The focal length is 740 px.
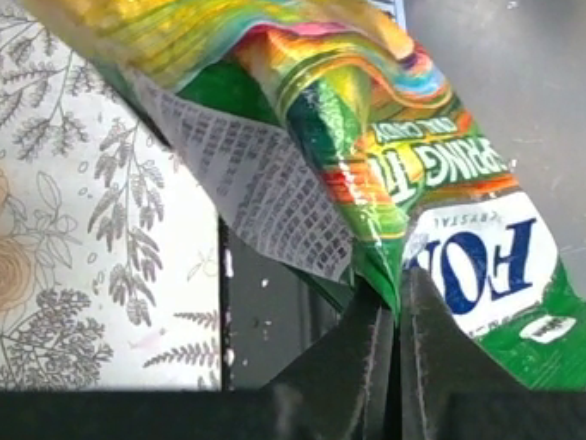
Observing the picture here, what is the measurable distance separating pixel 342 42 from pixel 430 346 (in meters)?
0.067

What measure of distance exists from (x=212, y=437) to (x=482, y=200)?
0.133 metres

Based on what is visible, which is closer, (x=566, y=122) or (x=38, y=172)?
(x=38, y=172)

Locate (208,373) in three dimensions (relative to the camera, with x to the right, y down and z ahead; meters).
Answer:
(-0.040, 0.075, 0.379)

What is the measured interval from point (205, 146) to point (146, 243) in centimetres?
25.9

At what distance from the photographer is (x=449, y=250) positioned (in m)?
0.146

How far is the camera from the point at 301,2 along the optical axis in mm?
139

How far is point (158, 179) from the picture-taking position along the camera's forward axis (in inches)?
15.84

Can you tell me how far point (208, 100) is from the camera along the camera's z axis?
0.432ft

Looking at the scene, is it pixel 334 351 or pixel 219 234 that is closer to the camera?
pixel 334 351

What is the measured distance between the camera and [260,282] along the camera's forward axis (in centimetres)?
40.3

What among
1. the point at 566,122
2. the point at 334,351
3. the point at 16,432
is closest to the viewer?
the point at 16,432

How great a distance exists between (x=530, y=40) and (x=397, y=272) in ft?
1.578

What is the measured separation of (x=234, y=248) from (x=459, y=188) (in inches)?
10.21

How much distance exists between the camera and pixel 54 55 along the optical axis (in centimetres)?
40.4

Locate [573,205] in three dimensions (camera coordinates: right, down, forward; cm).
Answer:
(20.1, -1.0, 50.8)

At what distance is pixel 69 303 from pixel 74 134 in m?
0.087

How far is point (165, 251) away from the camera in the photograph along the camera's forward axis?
0.392 metres

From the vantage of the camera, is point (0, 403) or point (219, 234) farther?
point (219, 234)

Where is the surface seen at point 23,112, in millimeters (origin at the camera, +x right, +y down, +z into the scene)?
(-131, -54, 389)

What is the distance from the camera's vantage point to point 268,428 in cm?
3.4

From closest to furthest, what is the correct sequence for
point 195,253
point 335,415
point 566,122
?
1. point 335,415
2. point 195,253
3. point 566,122

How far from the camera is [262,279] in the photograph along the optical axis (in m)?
0.405
